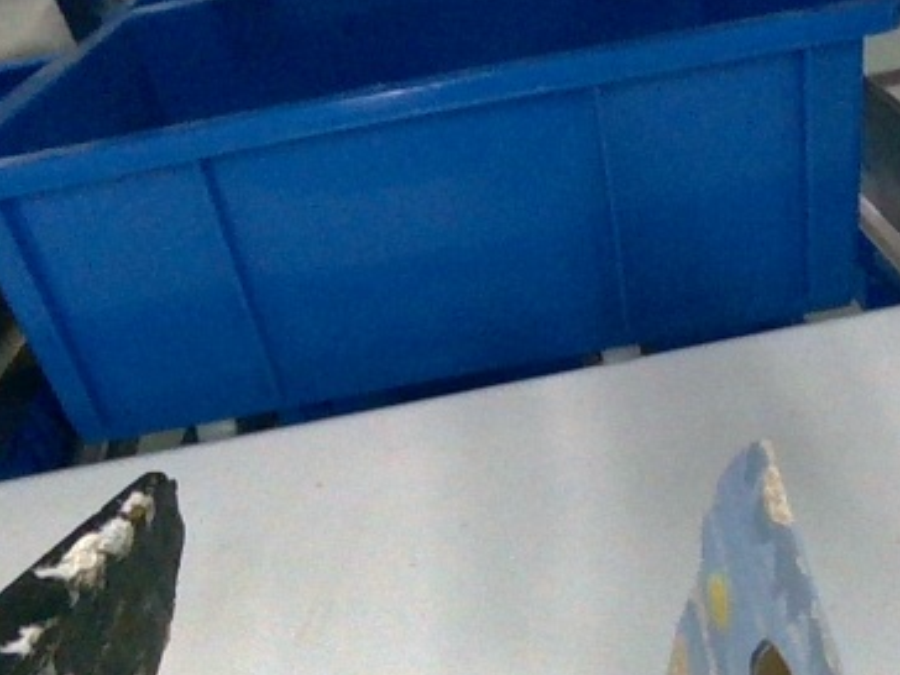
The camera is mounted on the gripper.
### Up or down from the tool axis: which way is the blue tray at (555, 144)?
down

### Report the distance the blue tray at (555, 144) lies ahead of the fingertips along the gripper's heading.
36.2 cm

